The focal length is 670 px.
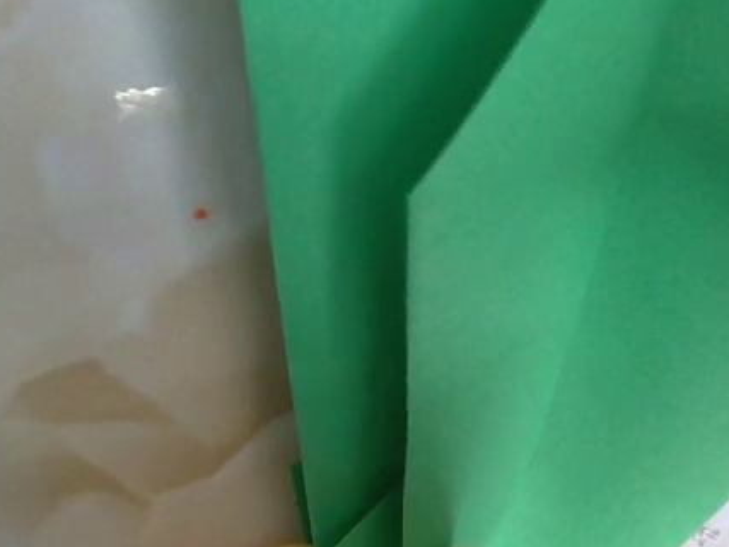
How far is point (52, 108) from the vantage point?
0.210 feet

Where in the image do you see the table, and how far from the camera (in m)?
(31, 260), 0.066 m

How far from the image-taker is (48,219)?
0.066m

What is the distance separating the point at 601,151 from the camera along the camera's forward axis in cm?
9.7

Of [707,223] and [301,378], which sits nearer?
[301,378]

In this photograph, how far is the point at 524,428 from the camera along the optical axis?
103 millimetres

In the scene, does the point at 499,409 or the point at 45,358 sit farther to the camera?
the point at 499,409

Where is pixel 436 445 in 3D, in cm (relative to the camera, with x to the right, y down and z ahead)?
(1.0, 2.4, 9.4)

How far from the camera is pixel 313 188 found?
0.254 feet

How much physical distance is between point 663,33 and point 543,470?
0.228 ft

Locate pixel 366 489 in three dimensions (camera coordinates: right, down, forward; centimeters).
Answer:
(0.0, 3.0, 9.2)

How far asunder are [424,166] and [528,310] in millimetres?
27

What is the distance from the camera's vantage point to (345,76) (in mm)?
76

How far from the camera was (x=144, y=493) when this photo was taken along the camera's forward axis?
3.08 inches

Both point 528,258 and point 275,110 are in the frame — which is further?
point 528,258

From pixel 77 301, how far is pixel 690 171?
87 mm

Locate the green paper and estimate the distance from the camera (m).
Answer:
(612,260), 0.104 m

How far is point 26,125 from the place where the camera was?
0.063 m
